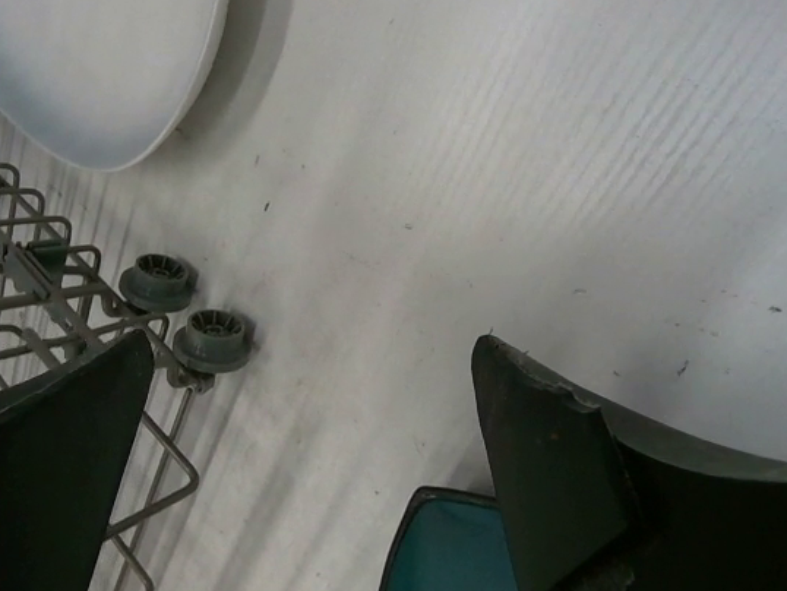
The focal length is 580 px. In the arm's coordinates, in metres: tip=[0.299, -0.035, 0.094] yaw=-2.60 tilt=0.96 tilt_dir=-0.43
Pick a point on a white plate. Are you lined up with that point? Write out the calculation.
White plate: pixel (87, 27)
Spot straight below the gripper: (454, 306)
Error right in the image ≈ -0.221 m
Error up in the image ≈ 0.134 m
Image right, in the arm's axes = (cos(yaw), sin(yaw)) = (cos(-2.60), sin(-2.60)) = (-0.857, -0.516)
Image up, in the arm's axes = (-sin(yaw), cos(yaw)) = (0.516, -0.857)
Move = error right · image right + error up · image up = -0.221 · (-0.857, -0.516) + 0.134 · (0.516, -0.857) = (0.259, -0.001) m
Target = tip + move = (0.299, -0.035) + (0.259, -0.001) = (0.558, -0.036) m
Length of the move = √(0.259² + (-0.001)²) = 0.259 m
Lined up (within 0.02 m)? 0.259 ≥ 0.02, so no
